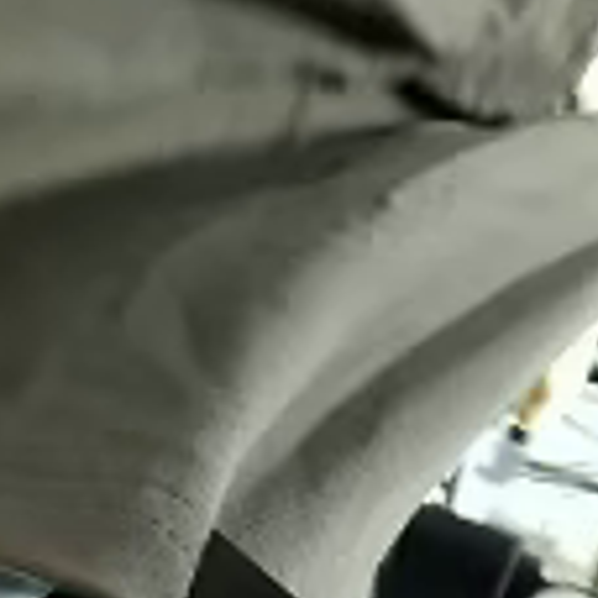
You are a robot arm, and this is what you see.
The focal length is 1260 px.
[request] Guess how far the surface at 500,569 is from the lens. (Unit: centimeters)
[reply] Depth: 77.0 centimeters.
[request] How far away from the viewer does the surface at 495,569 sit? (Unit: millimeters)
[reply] Somewhere near 771 millimeters.
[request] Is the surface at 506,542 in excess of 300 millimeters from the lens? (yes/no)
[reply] Yes
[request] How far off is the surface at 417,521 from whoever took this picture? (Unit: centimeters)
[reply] About 80.7 centimeters.
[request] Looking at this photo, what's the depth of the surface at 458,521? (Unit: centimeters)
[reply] The camera is 81.3 centimeters from the surface at 458,521.
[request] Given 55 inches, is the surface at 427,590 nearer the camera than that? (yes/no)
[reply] Yes
